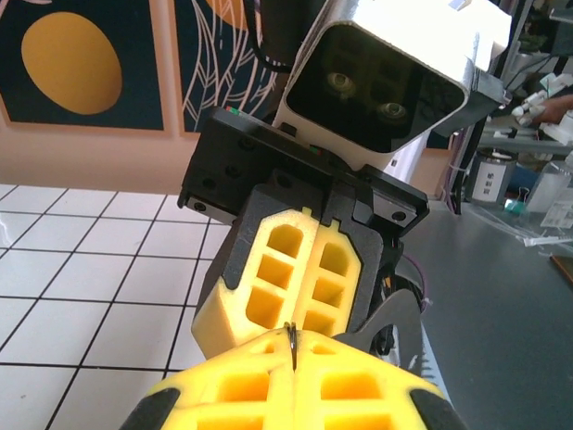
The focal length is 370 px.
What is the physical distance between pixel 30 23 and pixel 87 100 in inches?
5.82

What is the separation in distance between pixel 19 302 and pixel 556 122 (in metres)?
1.488

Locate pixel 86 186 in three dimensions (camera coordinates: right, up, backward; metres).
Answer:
(-0.440, 0.062, -0.801)

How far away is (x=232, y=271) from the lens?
0.112 m

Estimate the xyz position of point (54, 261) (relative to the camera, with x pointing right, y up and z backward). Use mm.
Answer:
(-359, -73, -562)

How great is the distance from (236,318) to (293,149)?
66 millimetres

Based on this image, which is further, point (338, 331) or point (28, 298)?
point (28, 298)

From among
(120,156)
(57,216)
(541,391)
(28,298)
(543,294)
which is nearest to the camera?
(541,391)

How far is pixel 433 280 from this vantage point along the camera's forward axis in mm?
591

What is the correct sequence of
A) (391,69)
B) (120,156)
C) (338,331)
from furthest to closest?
(120,156) → (338,331) → (391,69)

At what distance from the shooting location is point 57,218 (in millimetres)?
655

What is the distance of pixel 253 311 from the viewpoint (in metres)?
0.119

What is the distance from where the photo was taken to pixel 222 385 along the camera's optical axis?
72mm

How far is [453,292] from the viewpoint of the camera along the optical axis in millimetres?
570

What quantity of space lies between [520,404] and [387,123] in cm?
46.0

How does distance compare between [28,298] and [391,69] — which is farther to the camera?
[28,298]

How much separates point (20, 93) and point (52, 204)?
22.9 centimetres

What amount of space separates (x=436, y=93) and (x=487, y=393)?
45.8cm

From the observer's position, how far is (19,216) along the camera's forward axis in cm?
64.9

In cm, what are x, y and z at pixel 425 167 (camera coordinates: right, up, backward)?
(30.1, 10.3, -79.4)

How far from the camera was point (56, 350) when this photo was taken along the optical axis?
43.5cm

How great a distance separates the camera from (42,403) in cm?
38.2
